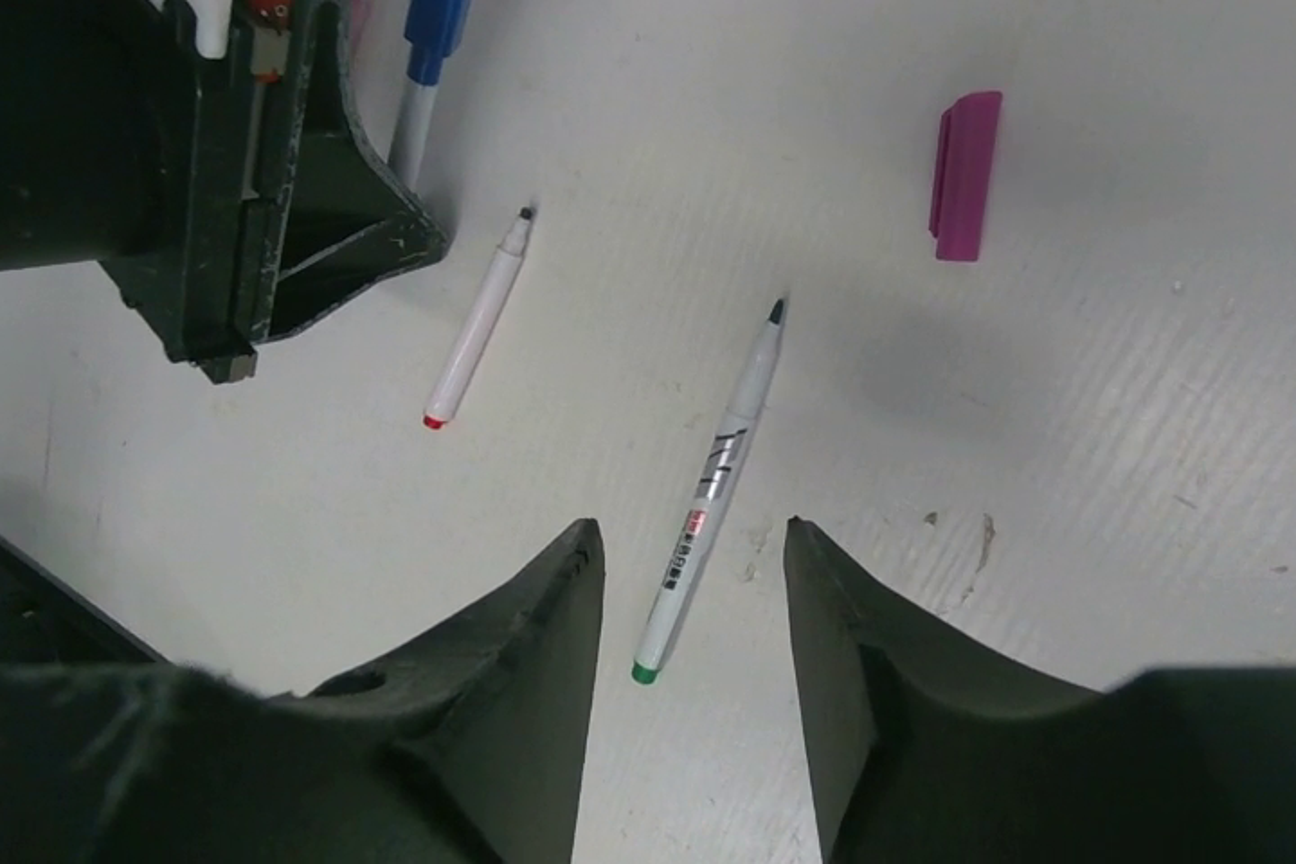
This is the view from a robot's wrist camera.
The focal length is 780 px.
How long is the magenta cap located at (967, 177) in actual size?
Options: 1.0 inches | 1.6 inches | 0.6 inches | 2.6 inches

1.6 inches

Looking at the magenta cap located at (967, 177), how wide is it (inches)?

0.6 inches.

